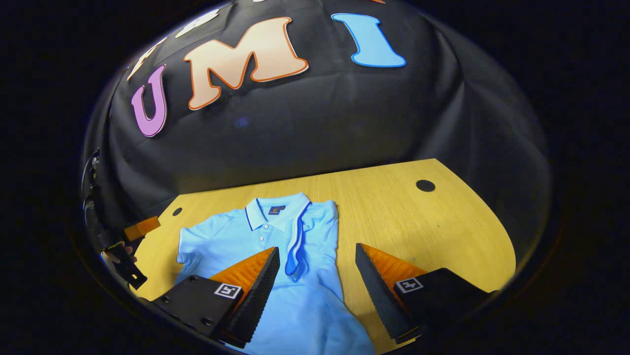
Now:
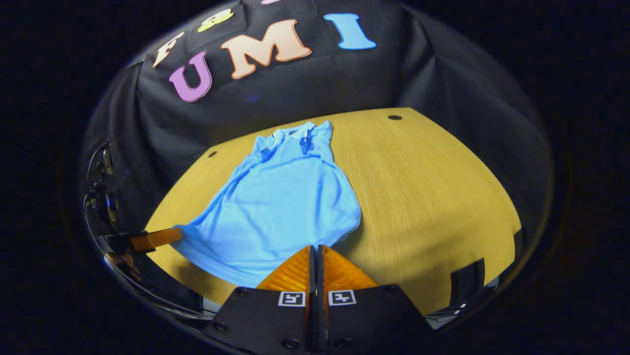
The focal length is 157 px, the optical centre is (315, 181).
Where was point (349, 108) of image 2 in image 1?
[360, 161]
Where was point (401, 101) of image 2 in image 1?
[427, 148]
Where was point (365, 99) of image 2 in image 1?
[385, 147]
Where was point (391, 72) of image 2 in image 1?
[421, 107]
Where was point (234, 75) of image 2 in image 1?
[192, 103]
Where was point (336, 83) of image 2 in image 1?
[347, 121]
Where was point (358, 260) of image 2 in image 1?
out of view
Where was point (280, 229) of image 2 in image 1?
out of view
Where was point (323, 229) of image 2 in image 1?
out of view
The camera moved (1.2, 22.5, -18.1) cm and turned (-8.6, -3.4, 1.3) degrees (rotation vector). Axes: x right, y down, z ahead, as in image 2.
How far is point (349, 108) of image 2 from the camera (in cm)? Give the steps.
In image 1: (360, 161)
Lens distortion: too large to triangulate
Depth by eye ~ 61.5 cm
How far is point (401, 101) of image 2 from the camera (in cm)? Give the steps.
In image 1: (427, 148)
Lens distortion: too large to triangulate
Depth by eye ~ 58.4 cm
